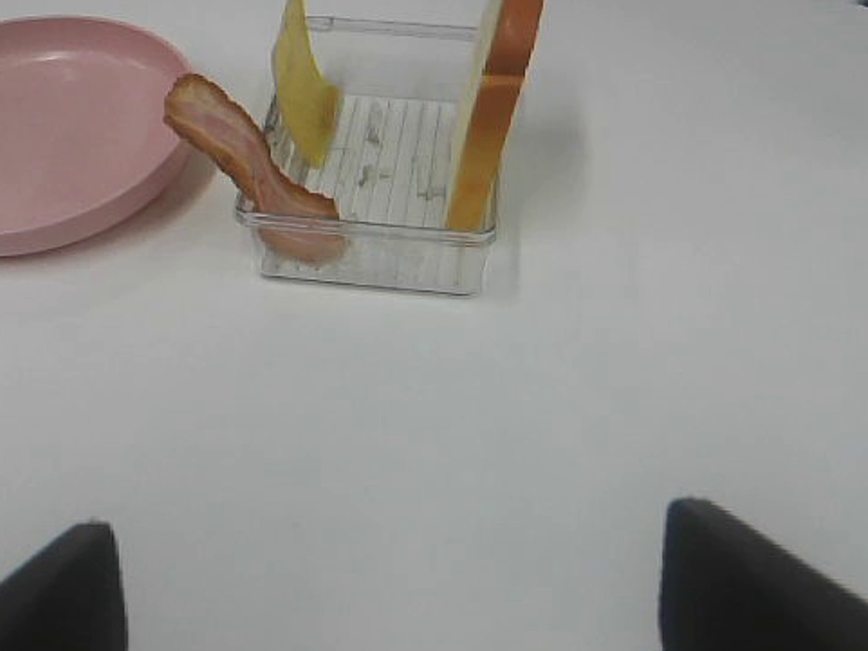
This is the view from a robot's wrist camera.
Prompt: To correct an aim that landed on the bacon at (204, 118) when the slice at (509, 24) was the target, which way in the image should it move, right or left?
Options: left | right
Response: right

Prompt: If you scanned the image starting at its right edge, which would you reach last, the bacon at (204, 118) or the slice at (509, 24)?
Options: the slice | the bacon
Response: the bacon

